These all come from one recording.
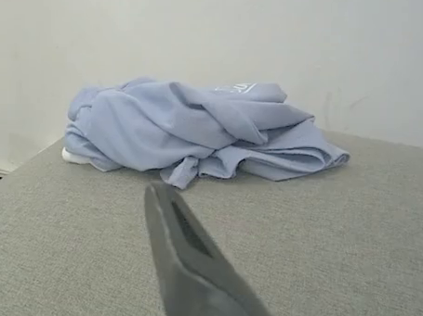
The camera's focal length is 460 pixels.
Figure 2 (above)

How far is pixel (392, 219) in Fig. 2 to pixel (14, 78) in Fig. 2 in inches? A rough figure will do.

It comes to 31 inches.

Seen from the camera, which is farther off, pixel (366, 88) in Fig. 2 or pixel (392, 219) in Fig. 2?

I'd go with pixel (366, 88) in Fig. 2.

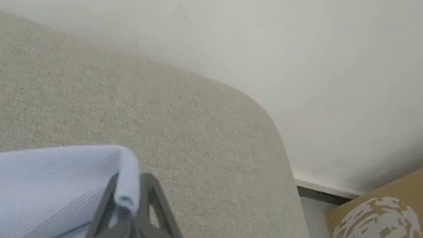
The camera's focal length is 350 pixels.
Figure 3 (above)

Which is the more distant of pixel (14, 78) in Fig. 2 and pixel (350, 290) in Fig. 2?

Pixel (14, 78) in Fig. 2 lies farther out.

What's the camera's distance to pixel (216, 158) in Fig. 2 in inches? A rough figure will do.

Around 18 inches.

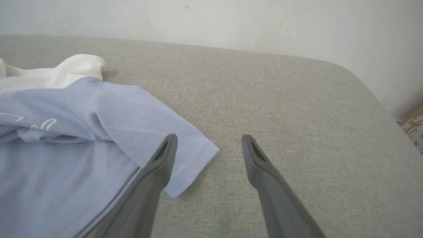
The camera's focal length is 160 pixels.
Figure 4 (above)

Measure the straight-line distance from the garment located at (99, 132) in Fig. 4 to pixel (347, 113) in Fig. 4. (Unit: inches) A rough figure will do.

roughly 13 inches

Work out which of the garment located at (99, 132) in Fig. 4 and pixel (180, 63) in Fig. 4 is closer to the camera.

The garment located at (99, 132) in Fig. 4 is closest.

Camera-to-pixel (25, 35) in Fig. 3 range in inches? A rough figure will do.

It's about 12 inches away.

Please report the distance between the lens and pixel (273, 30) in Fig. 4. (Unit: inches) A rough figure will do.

Approximately 19 inches.

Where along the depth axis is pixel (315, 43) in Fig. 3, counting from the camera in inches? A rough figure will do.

Approximately 22 inches.

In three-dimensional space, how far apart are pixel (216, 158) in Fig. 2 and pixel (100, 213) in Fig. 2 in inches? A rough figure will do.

It comes to 5 inches.

